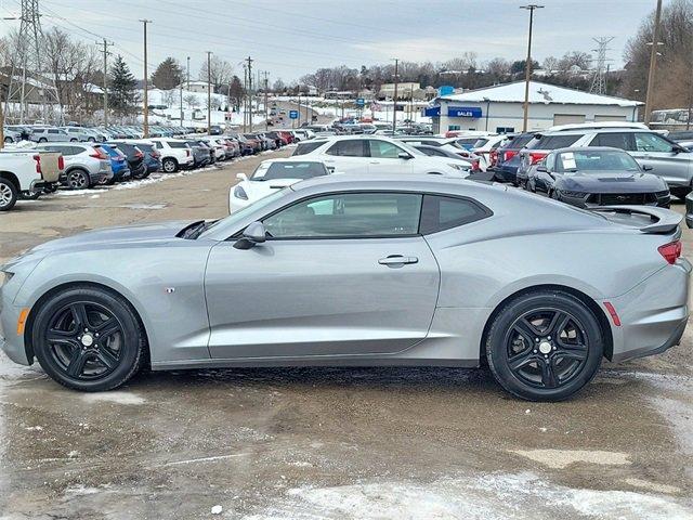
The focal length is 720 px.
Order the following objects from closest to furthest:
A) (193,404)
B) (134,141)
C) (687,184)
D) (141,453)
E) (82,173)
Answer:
(141,453) → (193,404) → (687,184) → (82,173) → (134,141)

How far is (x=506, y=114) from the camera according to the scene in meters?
67.9

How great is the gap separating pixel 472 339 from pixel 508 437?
685 millimetres

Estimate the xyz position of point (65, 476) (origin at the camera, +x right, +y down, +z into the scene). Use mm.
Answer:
(-1437, 1105, 3674)

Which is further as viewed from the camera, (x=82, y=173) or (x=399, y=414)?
(x=82, y=173)

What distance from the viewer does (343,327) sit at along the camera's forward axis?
463 cm

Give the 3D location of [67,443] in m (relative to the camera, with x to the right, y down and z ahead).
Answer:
(-1.58, 1.04, 4.08)

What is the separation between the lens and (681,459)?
3922 mm

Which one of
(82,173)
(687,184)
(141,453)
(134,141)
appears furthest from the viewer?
(134,141)

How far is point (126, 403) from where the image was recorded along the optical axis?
4.67m

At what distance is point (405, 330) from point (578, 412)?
1.22 meters

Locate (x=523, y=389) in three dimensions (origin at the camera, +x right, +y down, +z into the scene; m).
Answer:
(1.15, 0.84, 4.67)

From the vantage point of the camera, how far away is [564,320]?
181 inches

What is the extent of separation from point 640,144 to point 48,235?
43.6ft

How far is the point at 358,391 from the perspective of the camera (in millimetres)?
4930

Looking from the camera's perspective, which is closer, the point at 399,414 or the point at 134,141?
the point at 399,414

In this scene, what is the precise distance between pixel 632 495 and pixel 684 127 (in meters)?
72.8

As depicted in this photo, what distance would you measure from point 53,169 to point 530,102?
5485 centimetres

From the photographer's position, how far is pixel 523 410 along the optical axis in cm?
461

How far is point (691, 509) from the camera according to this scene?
11.0 feet

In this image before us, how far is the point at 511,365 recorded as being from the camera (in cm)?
466

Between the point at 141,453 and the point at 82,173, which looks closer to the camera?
the point at 141,453

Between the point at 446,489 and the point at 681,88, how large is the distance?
280 ft
